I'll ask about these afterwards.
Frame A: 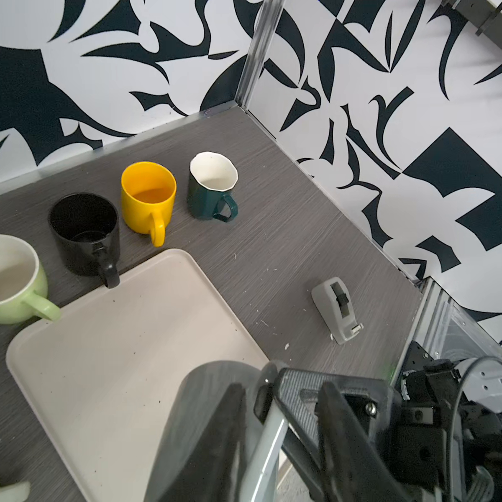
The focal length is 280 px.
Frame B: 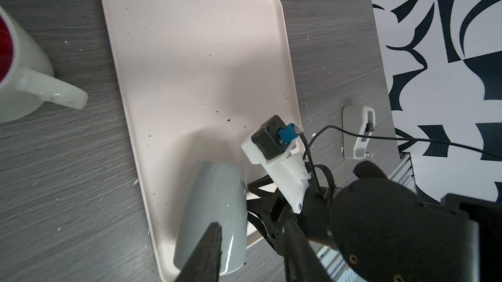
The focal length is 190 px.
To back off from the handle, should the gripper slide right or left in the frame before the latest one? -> right
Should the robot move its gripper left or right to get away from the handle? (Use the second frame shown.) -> right
